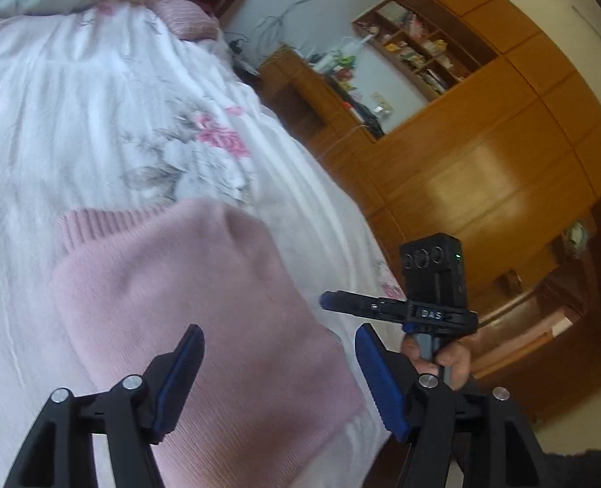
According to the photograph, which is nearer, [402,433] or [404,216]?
[402,433]

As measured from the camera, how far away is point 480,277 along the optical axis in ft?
4.660

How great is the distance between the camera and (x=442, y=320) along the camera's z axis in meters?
0.225

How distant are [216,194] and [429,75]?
2235 mm

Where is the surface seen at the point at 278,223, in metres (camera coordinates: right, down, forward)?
(-0.034, -0.031, 0.419)

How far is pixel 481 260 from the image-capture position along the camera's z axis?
4.601 feet

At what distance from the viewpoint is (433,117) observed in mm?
1436

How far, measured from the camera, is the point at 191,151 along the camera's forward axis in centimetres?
34.5

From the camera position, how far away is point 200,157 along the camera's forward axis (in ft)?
1.161

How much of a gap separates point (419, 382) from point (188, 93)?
1.817 feet

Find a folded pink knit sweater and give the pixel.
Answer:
(243,346)

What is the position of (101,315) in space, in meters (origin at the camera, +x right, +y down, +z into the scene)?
(-0.127, 0.045, 0.135)

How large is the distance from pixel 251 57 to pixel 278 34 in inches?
11.86

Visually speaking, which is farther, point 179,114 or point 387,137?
point 387,137

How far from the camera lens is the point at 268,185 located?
45.6 centimetres

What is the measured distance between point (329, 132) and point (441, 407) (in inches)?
75.95

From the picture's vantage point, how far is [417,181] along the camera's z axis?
1547 mm

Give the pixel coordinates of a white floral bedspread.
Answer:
(37,133)

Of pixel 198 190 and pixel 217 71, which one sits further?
pixel 217 71
